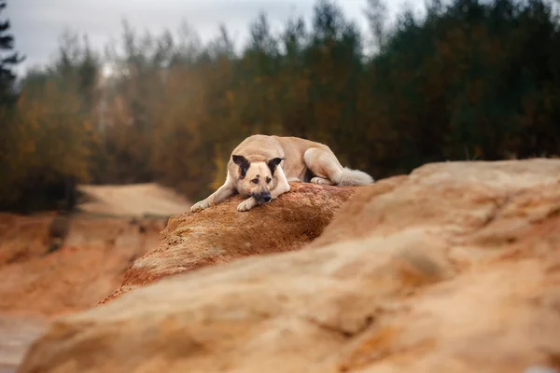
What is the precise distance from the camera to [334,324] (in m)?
3.24

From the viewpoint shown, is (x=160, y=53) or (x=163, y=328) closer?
(x=163, y=328)

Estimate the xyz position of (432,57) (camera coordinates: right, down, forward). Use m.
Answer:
(5.12, -4.33, 23.69)

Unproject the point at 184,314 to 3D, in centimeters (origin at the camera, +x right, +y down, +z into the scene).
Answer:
(-45, 60, 329)

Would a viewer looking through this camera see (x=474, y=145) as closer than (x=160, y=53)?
Yes

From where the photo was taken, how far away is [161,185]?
116 feet

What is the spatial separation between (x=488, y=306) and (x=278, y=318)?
37.4 inches

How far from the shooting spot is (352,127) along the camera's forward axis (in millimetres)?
23531

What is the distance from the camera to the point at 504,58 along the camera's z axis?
21.7m

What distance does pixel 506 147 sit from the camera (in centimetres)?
2033

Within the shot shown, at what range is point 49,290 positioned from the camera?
22.0 meters

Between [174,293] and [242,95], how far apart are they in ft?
78.3

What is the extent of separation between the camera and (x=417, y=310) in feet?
10.1

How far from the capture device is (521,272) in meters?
3.16

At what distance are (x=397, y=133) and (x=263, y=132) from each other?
4766 millimetres

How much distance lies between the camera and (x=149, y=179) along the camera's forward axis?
38.2 meters

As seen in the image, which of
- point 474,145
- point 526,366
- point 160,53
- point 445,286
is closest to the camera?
point 526,366

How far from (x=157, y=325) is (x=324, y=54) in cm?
2427

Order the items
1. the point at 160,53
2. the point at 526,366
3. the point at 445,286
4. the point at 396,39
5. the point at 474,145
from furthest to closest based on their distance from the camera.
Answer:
the point at 160,53
the point at 396,39
the point at 474,145
the point at 445,286
the point at 526,366

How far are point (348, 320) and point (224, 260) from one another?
4353mm

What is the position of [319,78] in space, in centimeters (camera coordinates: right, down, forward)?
(147, -398, 2611)

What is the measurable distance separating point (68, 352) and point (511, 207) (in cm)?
241

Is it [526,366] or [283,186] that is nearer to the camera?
[526,366]
